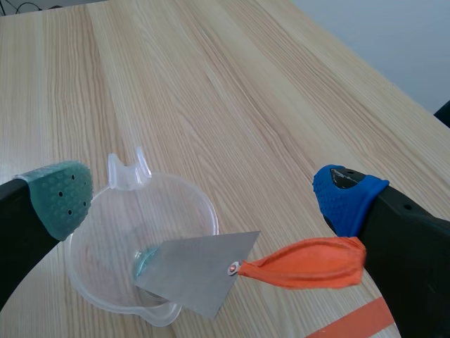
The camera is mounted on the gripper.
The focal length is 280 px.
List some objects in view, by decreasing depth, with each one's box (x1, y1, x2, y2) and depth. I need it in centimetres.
clear plastic bowl: [65, 148, 218, 326]; 23.8 cm
orange tape strip: [307, 297, 394, 338]; 22.5 cm
orange-handled metal scraper: [136, 232, 366, 318]; 14.8 cm

